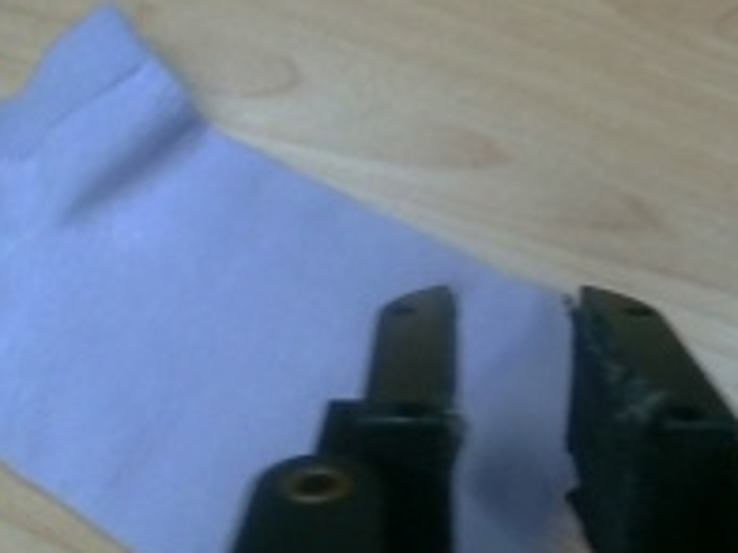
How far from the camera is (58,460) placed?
0.161 metres

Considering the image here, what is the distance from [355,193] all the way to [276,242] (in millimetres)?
20

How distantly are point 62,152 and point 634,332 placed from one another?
0.143 meters

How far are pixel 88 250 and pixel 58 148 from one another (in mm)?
26

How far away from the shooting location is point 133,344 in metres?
0.170

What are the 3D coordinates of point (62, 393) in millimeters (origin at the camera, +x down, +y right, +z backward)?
(24, -61, -167)

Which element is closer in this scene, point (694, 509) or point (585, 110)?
point (694, 509)

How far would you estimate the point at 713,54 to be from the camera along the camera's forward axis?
185 mm

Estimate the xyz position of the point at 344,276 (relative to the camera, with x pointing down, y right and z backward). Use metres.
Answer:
(0.000, -0.005, -0.172)

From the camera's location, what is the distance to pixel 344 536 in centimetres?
6.4

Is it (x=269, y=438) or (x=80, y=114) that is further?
(x=80, y=114)

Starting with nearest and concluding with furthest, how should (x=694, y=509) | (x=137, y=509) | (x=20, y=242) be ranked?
(x=694, y=509) → (x=137, y=509) → (x=20, y=242)

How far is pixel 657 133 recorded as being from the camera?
7.04 inches

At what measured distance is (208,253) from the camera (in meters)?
0.176

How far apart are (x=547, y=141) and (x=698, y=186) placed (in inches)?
1.33

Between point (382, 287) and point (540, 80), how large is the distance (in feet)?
0.202

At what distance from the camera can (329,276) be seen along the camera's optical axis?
172mm

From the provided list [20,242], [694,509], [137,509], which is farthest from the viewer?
[20,242]

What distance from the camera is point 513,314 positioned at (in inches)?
6.48

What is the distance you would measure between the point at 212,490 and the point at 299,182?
0.222 feet

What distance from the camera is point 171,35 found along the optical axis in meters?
0.200

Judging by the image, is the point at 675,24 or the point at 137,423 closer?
the point at 137,423

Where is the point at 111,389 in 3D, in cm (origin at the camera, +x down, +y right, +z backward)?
(2.3, -5.1, -16.6)
